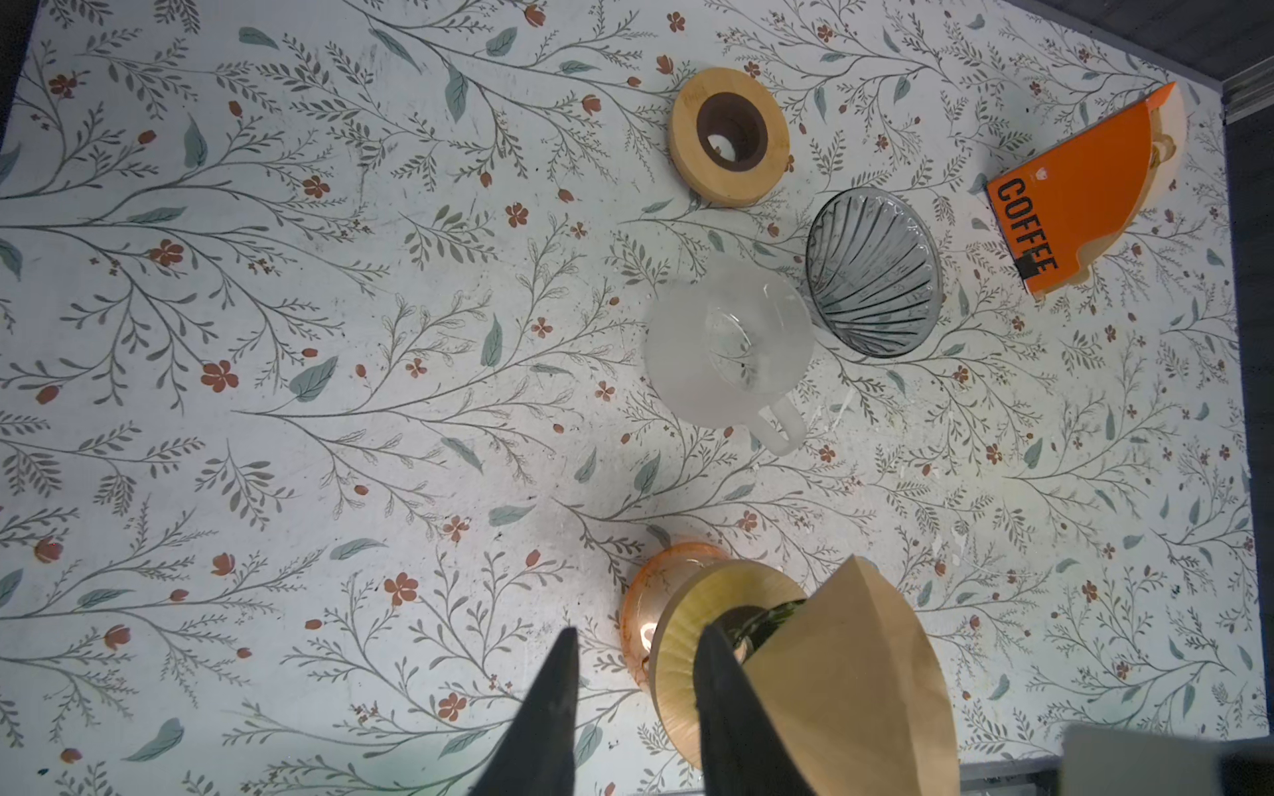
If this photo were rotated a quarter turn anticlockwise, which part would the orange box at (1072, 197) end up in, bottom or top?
top
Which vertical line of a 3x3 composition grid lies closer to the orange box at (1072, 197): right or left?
right
